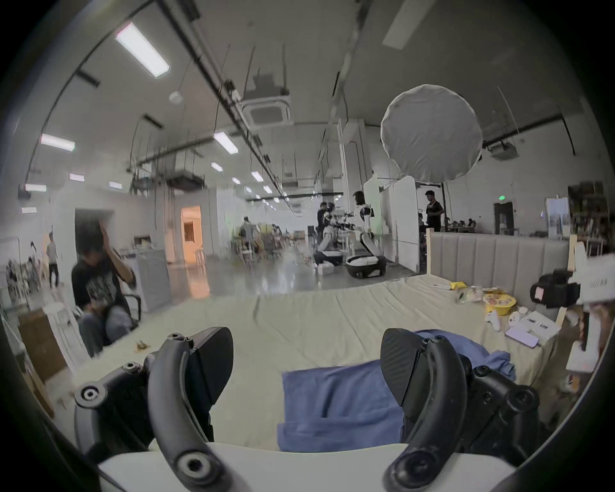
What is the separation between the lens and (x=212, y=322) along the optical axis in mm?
776

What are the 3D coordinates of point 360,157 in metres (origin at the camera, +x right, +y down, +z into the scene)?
(1.963, -3.328, 6.091)

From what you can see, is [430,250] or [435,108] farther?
[430,250]

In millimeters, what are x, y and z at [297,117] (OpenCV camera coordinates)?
(-369, -4770, 5645)

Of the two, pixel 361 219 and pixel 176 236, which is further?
pixel 176 236

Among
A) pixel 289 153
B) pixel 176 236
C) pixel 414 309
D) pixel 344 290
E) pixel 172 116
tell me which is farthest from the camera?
pixel 289 153

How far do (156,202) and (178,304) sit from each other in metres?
7.54

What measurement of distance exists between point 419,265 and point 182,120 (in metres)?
8.00

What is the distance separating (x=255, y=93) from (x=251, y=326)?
3688mm

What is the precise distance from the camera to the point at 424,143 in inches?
42.88

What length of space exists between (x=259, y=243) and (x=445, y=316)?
632.0 centimetres

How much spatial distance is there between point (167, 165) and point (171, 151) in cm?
220.9

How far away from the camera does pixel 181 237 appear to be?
6444 millimetres

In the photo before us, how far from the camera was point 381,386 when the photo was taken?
13.44 inches

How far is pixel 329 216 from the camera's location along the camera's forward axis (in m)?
4.27

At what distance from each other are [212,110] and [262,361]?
678.8cm

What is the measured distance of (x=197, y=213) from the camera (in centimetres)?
657.2

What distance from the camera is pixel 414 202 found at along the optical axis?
8.984 ft

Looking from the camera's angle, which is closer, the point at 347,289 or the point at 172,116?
the point at 347,289

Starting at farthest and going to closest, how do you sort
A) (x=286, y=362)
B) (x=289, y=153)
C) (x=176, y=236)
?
(x=289, y=153) → (x=176, y=236) → (x=286, y=362)

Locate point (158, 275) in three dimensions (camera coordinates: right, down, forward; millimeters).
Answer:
(-2138, 419, 2027)

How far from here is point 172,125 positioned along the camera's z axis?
436.9 cm

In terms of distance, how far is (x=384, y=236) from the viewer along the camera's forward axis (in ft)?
14.22
